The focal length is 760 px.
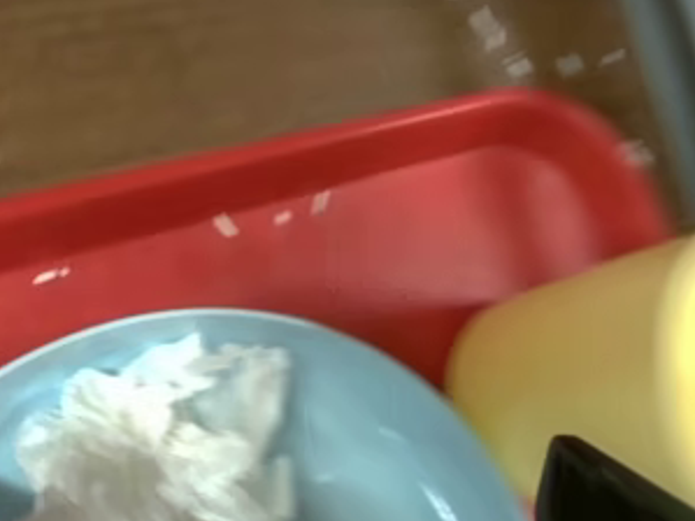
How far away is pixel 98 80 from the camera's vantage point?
0.638 feet

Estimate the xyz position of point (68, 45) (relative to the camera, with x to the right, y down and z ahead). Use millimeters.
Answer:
(-75, -58, 192)

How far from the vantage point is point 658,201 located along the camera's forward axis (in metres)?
0.283

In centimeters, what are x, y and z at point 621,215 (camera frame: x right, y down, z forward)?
(8.8, -1.5, 26.2)

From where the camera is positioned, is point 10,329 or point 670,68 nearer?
point 10,329

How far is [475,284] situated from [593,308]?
0.212ft

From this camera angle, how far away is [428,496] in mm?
211

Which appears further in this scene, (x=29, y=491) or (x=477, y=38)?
(x=477, y=38)

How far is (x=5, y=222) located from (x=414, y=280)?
11.8 centimetres

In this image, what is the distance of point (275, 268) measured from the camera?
0.681 ft

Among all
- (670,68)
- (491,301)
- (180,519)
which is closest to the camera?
(180,519)

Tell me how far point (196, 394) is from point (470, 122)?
0.391ft

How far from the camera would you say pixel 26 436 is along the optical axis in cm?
15.8

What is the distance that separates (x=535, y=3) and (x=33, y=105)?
180 millimetres

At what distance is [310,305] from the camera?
211 mm

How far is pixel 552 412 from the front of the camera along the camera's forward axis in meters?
0.181

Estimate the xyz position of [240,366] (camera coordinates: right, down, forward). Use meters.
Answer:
(-0.025, 0.025, 0.177)

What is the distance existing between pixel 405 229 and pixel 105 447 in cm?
11.1

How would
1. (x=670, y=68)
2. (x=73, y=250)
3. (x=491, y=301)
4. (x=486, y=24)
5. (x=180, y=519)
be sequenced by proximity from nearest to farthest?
1. (x=180, y=519)
2. (x=73, y=250)
3. (x=491, y=301)
4. (x=486, y=24)
5. (x=670, y=68)

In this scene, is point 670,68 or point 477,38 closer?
point 477,38

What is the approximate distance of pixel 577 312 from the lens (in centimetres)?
18.2

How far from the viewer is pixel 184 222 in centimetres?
19.5

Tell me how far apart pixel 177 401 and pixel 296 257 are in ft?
0.188
